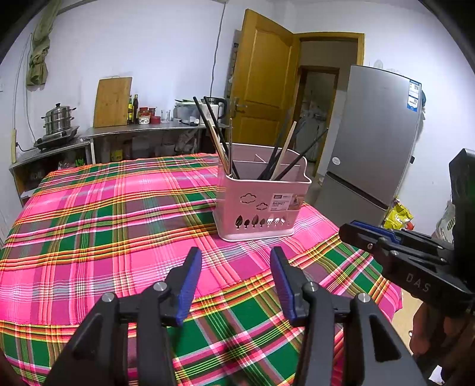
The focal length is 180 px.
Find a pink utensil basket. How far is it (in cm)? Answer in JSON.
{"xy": [253, 209], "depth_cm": 28.2}
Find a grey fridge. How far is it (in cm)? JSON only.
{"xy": [371, 154], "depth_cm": 79.7}
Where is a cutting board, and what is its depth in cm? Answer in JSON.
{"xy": [111, 110], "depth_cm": 111.0}
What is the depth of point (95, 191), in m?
0.35
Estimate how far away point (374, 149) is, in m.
0.77
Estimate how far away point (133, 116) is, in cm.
125.7
